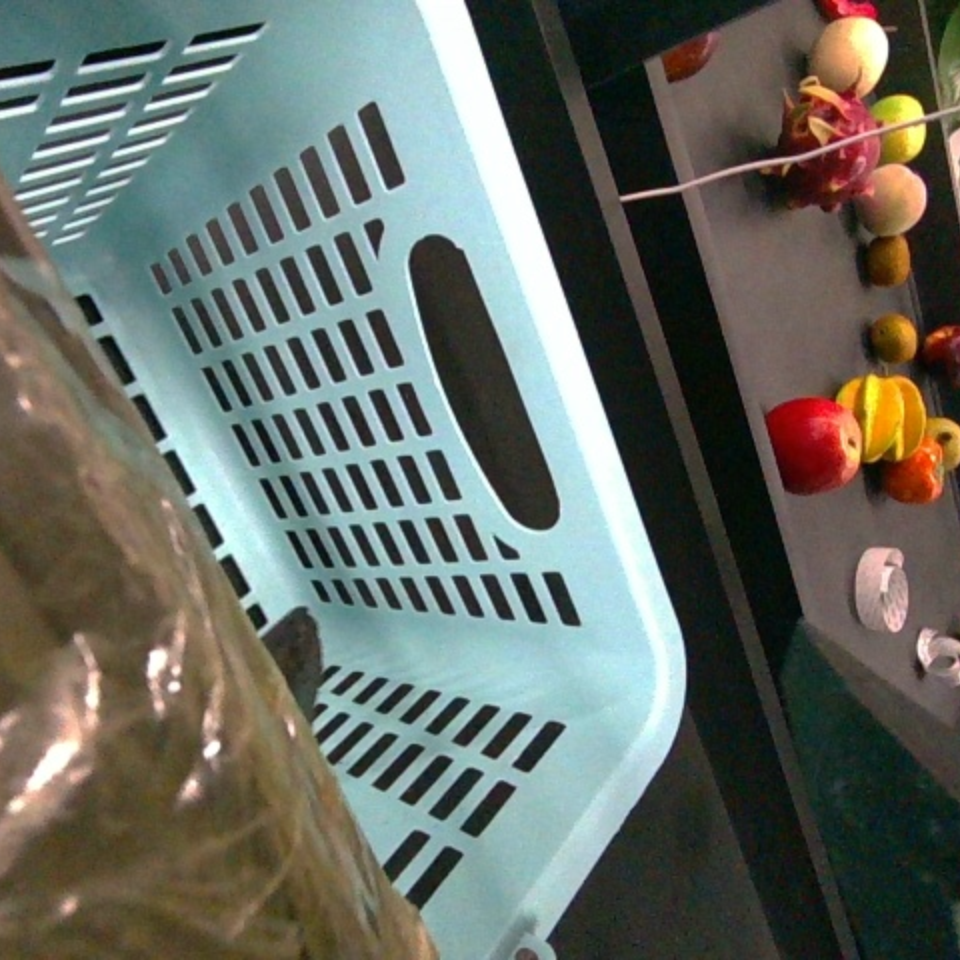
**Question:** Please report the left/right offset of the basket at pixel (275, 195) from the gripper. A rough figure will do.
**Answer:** 8 cm to the left

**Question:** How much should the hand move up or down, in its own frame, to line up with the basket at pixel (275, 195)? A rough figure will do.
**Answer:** 2 cm up

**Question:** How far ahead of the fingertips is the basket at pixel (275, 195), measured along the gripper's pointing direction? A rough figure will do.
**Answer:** 21 cm

